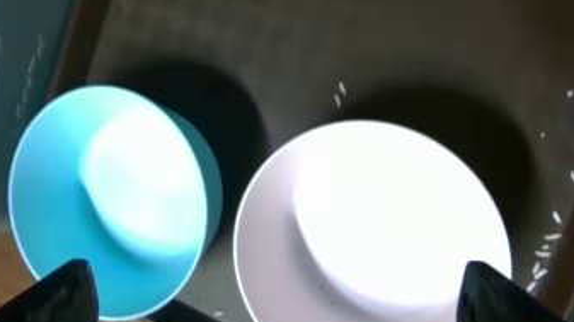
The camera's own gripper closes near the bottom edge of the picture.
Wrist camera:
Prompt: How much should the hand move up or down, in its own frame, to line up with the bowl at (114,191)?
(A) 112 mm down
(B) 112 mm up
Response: (A) 112 mm down

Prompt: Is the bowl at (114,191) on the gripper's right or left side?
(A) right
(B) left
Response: (B) left

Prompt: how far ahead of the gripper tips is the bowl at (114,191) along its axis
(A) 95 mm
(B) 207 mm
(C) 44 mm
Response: (B) 207 mm

